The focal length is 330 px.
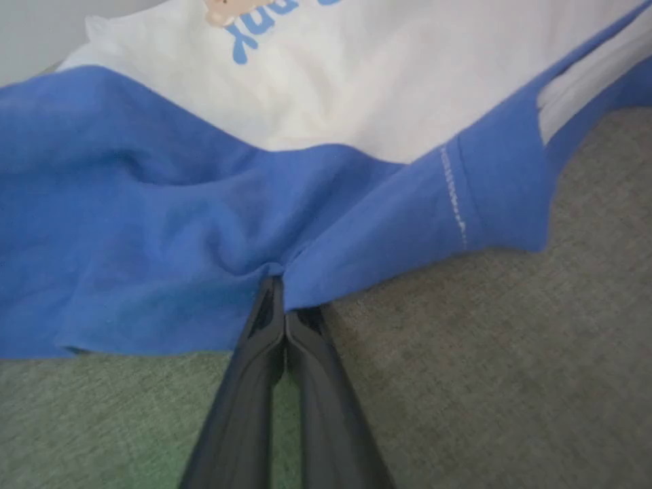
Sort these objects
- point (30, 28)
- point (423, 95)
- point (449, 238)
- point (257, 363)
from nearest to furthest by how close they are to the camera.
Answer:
point (257, 363)
point (449, 238)
point (423, 95)
point (30, 28)

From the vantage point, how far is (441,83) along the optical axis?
0.401 ft

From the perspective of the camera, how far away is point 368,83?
12.1 cm

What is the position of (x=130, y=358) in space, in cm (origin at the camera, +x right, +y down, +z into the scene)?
(-6.0, 3.5, 9.9)

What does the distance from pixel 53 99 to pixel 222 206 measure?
6.0 cm

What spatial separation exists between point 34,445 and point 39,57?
420 mm

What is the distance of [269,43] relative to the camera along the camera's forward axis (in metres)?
0.12

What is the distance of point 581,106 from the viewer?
10.1cm

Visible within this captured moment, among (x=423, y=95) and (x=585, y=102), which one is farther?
(x=423, y=95)

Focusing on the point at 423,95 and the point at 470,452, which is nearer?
the point at 470,452

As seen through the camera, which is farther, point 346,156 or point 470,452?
point 346,156

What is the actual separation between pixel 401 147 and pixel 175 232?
79 mm

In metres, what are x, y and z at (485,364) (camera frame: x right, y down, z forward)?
(0.043, 0.033, 0.095)

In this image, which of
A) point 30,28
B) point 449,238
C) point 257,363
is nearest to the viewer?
point 257,363

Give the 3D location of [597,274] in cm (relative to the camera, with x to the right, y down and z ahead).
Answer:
(8.0, 0.9, 10.4)

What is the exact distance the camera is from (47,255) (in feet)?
0.34

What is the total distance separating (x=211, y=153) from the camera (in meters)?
0.11

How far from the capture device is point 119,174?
0.334 feet

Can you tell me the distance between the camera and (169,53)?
112 millimetres

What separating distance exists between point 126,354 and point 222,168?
67mm

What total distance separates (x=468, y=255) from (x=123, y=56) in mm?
132

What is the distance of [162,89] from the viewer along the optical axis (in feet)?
0.36

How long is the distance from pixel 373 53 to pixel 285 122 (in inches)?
1.66
